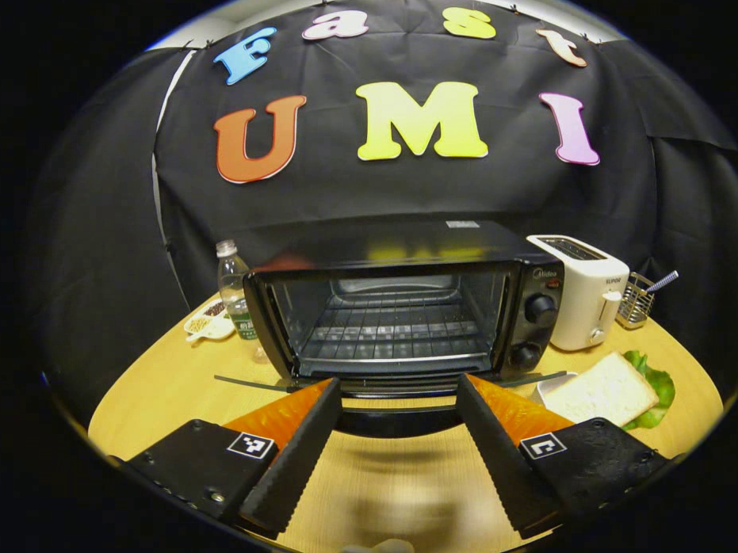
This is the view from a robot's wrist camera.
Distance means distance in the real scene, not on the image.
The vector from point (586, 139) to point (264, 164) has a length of 0.92 m.
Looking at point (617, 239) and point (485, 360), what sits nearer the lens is point (485, 360).
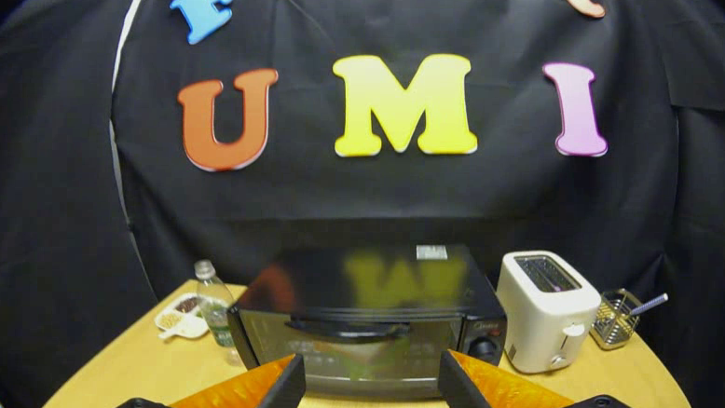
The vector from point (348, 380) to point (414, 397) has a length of 0.09 m.
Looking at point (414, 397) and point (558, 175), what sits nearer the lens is point (414, 397).
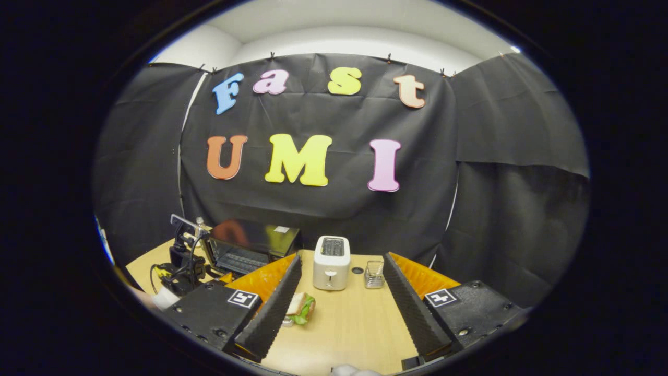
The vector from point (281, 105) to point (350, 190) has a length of 0.68 m.
